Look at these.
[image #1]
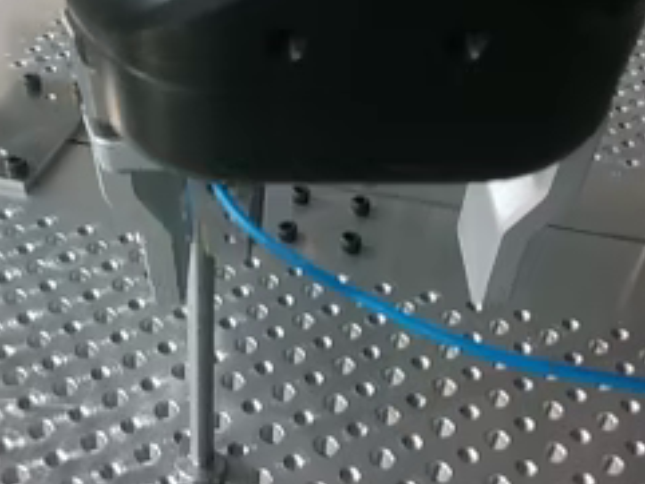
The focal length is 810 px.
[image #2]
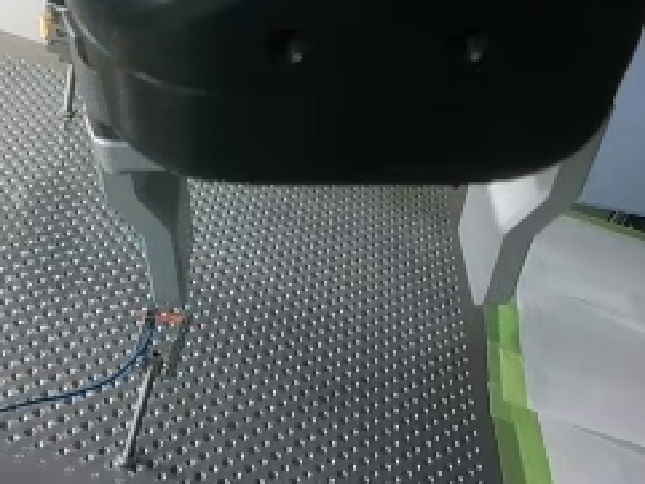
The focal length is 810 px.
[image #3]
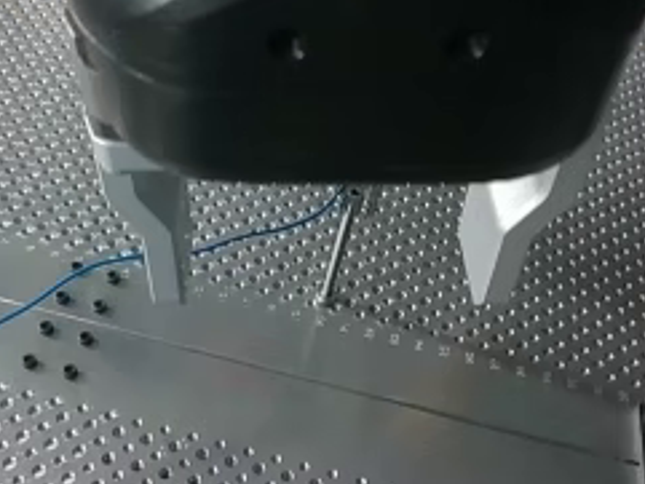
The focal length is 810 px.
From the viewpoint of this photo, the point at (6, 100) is 74.4 cm away.
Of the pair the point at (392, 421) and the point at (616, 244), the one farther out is the point at (616, 244).
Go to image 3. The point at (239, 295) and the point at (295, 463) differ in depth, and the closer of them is the point at (295, 463).
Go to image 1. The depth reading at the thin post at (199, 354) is 24.0 cm.
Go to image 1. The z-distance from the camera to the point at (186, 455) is 28.4 cm.
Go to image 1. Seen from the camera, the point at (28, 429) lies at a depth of 28.6 cm.
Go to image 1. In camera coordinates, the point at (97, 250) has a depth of 36.7 cm.
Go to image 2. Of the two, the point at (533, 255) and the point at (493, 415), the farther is the point at (533, 255).
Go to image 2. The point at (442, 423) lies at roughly 78.9 cm from the camera.
